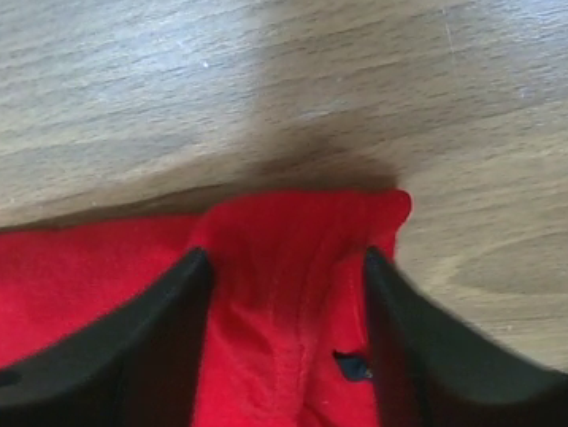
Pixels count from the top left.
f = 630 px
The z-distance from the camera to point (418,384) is 7.2 centimetres.
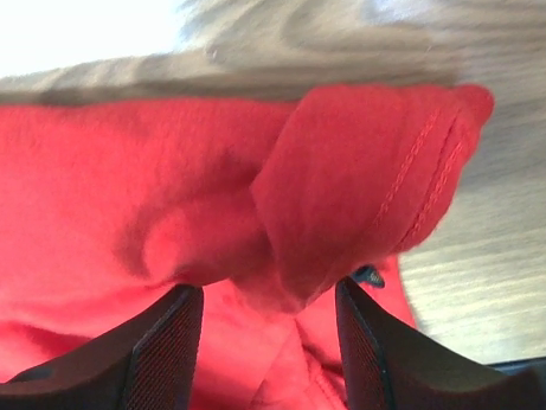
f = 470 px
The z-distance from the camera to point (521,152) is 14.1 centimetres.
